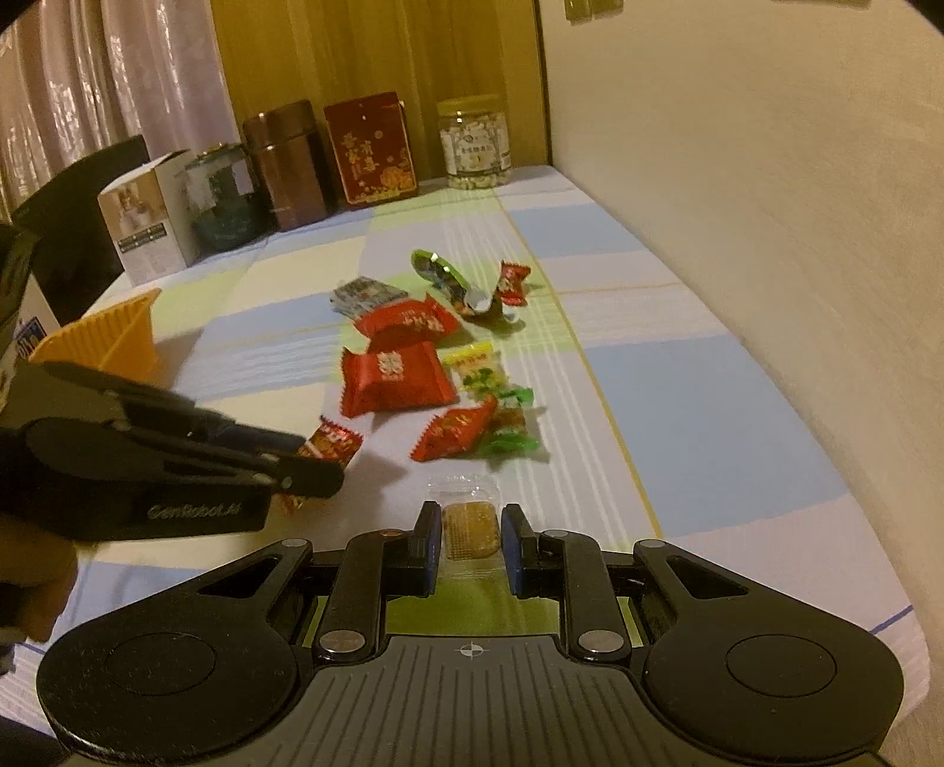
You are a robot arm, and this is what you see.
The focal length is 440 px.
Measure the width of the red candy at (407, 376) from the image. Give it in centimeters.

approximately 3.5 centimeters

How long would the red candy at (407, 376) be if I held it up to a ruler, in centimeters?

approximately 6.4 centimeters

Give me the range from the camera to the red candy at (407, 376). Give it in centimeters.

approximately 26.0 centimeters

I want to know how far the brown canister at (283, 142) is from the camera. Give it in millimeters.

approximately 509 millimeters

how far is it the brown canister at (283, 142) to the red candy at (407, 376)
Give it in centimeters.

approximately 49.7 centimeters

